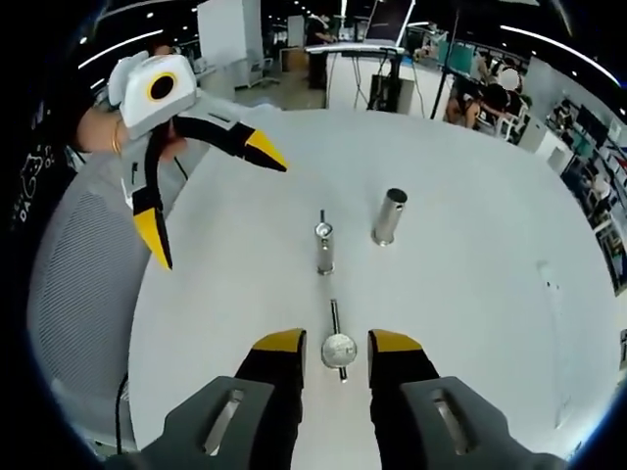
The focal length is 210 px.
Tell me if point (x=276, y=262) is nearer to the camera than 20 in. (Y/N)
Y

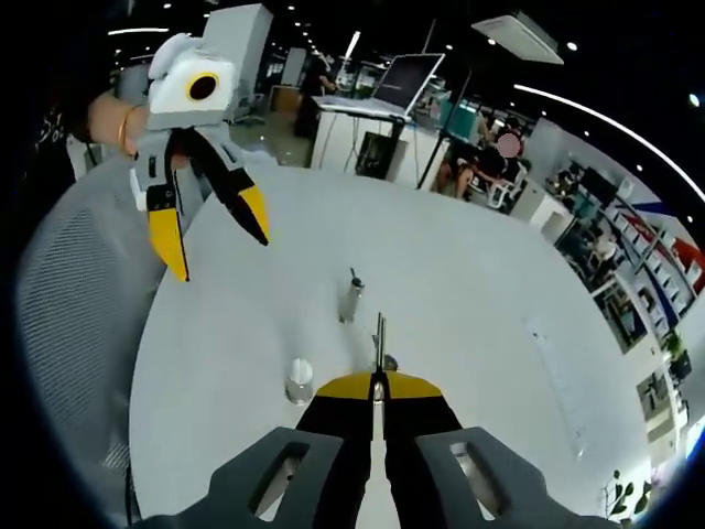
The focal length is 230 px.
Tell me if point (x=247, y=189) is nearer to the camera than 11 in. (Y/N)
Y

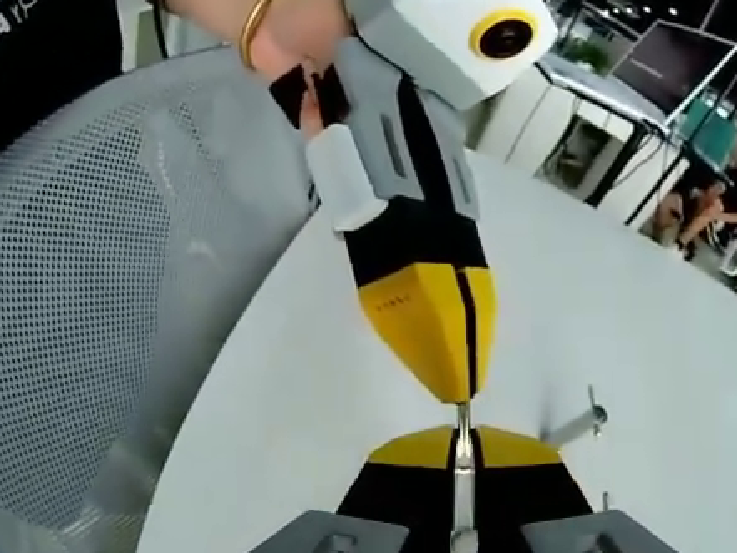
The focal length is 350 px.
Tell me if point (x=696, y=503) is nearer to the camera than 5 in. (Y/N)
N

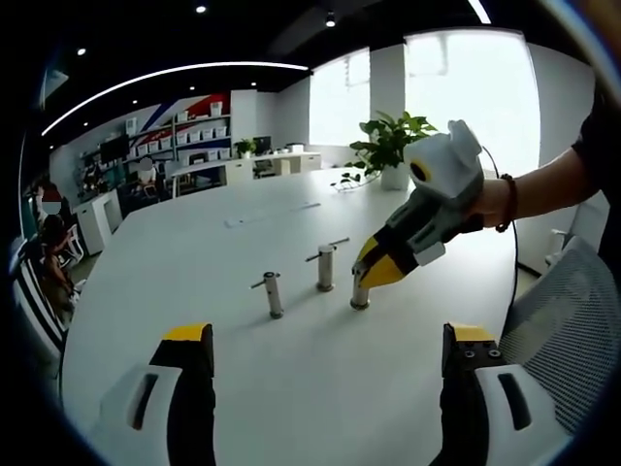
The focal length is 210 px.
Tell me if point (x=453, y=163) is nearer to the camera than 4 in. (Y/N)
N

